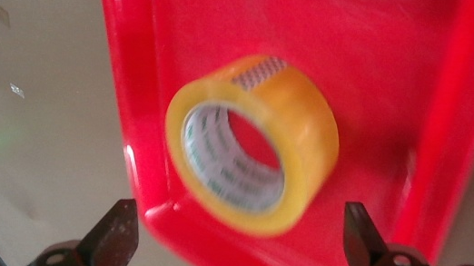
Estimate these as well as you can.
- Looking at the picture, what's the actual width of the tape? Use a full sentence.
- To grasp the tape, the gripper must open about 4.0 inches.
